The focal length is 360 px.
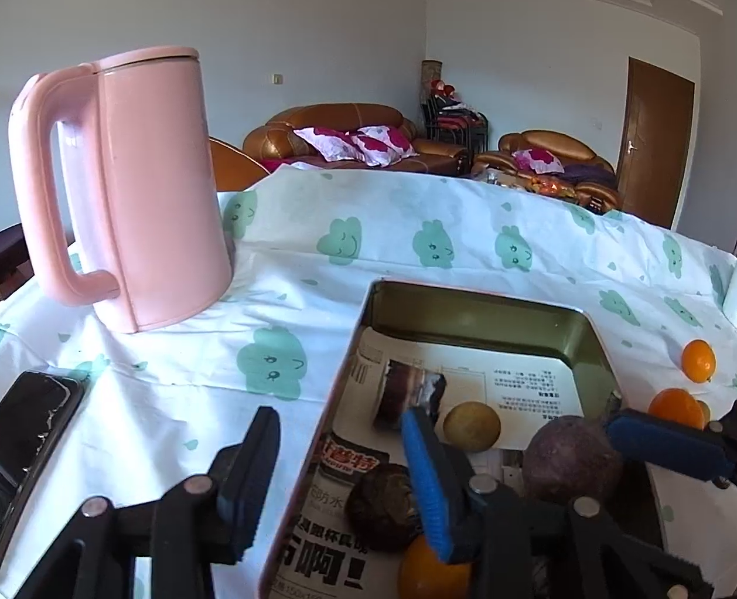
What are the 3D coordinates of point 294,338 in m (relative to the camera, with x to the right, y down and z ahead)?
(-0.049, 0.026, 0.236)

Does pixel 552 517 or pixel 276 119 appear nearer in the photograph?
pixel 552 517

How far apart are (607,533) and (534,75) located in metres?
4.674

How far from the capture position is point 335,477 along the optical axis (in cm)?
14.7

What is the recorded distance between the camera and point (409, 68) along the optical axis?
370.2cm

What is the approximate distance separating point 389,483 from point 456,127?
13.705ft

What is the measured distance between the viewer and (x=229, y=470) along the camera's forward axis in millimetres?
81

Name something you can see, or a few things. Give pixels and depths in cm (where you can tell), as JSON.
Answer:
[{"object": "brown fruit", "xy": [389, 506], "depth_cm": 12.0}, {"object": "large purple fruit", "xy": [573, 465], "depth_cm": 11.5}, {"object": "yellow round fruit", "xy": [471, 426], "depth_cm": 16.0}, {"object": "tall pink kettle", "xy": [146, 189], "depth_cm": 20.5}, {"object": "paper-lined metal tray", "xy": [480, 300], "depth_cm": 22.4}, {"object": "phone", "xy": [8, 470]}]

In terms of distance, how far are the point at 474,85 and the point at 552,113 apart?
1.030m

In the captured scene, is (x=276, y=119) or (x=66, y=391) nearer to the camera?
(x=66, y=391)

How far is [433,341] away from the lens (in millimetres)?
244

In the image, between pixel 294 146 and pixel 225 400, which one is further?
pixel 294 146

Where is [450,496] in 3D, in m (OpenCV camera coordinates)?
(0.019, 0.044, 0.071)

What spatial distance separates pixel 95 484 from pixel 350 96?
3645 mm

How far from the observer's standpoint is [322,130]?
239.6 centimetres

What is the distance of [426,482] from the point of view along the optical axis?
8.1 centimetres

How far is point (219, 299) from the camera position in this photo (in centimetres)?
28.7

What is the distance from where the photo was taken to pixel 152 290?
0.234 meters
